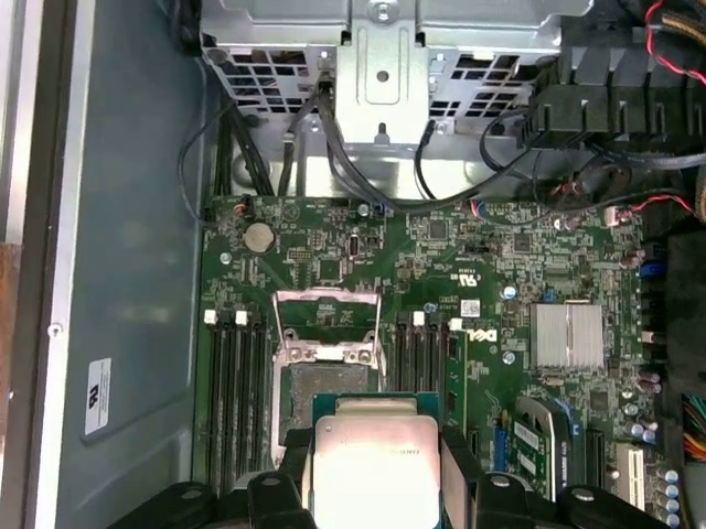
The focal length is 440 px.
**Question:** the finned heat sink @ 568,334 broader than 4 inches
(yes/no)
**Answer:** no

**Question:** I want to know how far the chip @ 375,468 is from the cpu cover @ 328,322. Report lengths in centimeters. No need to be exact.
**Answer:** approx. 16 centimeters

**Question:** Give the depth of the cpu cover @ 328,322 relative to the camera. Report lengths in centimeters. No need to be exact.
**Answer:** approx. 30 centimeters

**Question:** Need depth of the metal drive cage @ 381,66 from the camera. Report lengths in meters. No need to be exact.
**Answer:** approx. 0.23 meters

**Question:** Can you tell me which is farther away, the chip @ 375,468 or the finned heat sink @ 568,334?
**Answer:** the finned heat sink

